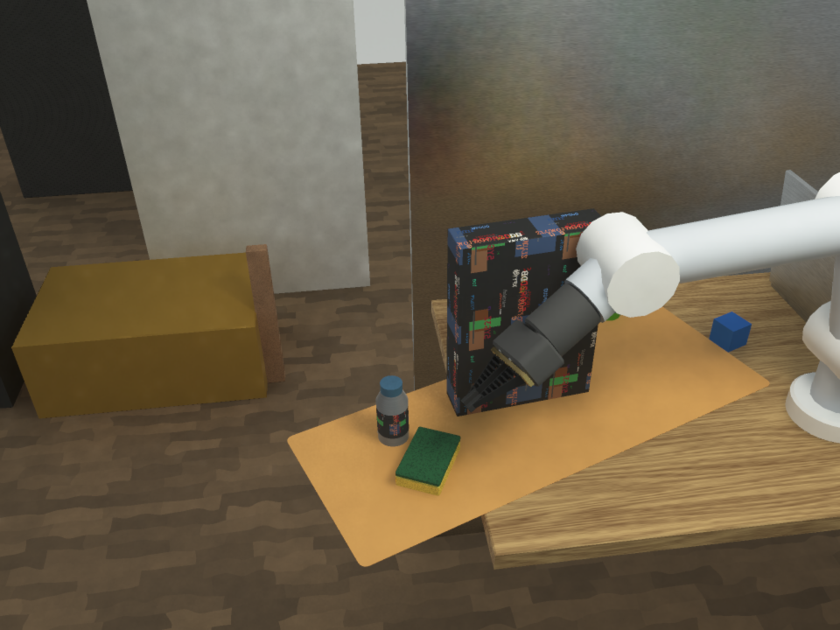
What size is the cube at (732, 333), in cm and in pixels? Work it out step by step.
True size ≈ 6.4 cm
Endpoints: (713, 320), (746, 342)
Apparent size = √((746 − 713)² + (342 − 320)²) = 40 px
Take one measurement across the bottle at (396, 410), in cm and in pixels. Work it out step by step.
True size ≈ 4.2 cm
Endpoints: (376, 411), (408, 410)
Apparent size = √((408 − 376)² + (411 − 410)²) = 32 px
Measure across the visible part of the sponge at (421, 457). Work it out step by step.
True size ≈ 6.4 cm
Endpoints: (406, 451), (449, 470)
Apparent size = √((449 − 406)² + (470 − 451)²) = 47 px
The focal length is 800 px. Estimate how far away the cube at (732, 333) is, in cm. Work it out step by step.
Depth = focal length × true size ÷ apparent size = 800 × 6.4 ÷ 40 = 128.0 cm
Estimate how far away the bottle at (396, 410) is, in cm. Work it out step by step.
Depth = focal length × true size ÷ apparent size = 800 × 4.2 ÷ 32 = 105.0 cm
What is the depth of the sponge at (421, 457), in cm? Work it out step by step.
Depth = focal length × true size ÷ apparent size = 800 × 6.4 ÷ 47 = 108.9 cm
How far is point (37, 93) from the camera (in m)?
3.500
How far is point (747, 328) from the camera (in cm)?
125.4
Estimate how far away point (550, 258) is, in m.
1.031
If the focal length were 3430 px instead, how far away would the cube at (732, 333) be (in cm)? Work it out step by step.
Depth = focal length × true size ÷ apparent size = 3430 × 6.4 ÷ 40 = 548.8 cm
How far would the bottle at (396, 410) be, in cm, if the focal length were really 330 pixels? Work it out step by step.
Depth = focal length × true size ÷ apparent size = 330 × 4.2 ÷ 32 = 43.3 cm
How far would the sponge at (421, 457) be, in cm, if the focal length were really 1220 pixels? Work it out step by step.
Depth = focal length × true size ÷ apparent size = 1220 × 6.4 ÷ 47 = 166.1 cm
